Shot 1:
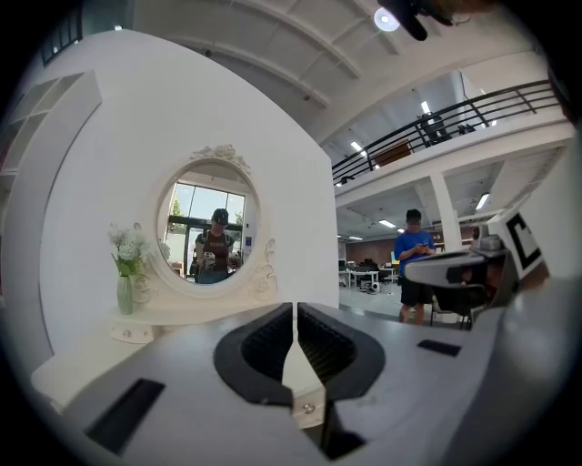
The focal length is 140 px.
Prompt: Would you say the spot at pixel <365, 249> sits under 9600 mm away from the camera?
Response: Yes.

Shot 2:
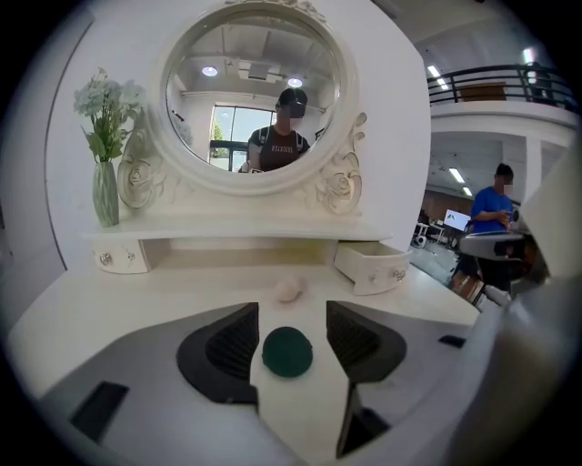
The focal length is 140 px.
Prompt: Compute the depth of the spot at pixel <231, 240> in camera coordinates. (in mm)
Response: About 323 mm.

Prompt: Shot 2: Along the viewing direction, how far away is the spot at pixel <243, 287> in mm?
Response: About 213 mm.

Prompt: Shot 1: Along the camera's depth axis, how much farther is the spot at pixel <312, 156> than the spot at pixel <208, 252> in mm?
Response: About 539 mm.

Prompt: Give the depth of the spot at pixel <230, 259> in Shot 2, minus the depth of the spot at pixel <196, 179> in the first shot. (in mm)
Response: -254 mm.

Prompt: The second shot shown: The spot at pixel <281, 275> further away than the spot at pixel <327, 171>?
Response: No.

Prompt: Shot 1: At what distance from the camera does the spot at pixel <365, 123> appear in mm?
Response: About 3372 mm.

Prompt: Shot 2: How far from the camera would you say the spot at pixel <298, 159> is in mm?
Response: About 302 mm.

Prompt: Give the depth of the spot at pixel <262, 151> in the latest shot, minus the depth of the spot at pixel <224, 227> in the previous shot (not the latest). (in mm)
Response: -294 mm.

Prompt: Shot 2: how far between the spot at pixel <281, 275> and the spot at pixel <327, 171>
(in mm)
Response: About 281 mm.

